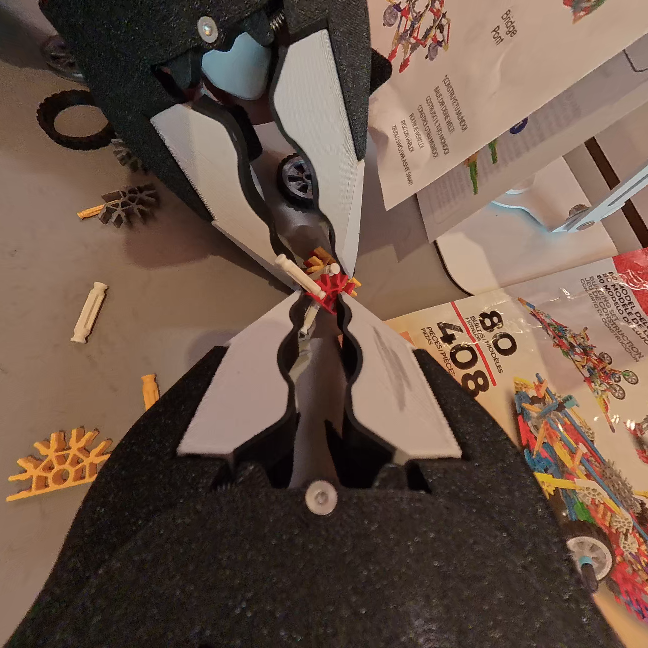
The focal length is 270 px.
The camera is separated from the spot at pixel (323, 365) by 16 cm.
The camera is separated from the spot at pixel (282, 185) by 19 cm.
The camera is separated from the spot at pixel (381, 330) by 11 cm.
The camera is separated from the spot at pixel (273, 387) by 8 cm.
